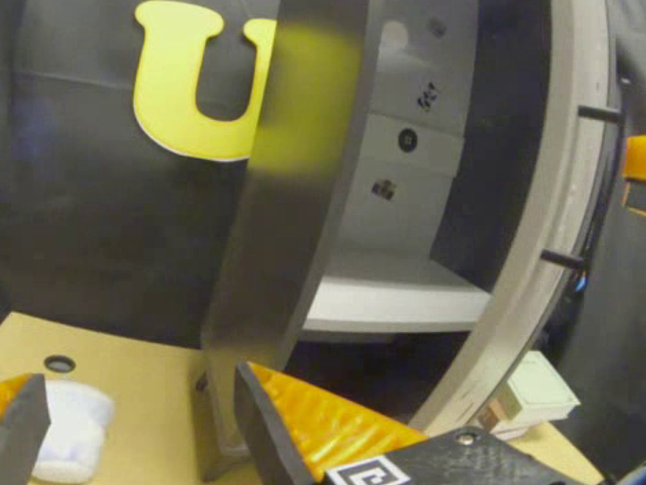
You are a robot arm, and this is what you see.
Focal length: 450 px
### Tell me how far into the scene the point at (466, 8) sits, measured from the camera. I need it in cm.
71.1 cm from the camera.

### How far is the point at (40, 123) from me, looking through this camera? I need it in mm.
That's 645 mm.

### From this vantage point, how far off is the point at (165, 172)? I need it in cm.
Depth: 76.2 cm.

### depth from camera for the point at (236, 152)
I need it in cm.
78.7 cm or so.

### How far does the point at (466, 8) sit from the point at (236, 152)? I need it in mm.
Approximately 556 mm.

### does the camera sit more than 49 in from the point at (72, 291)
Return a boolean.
False

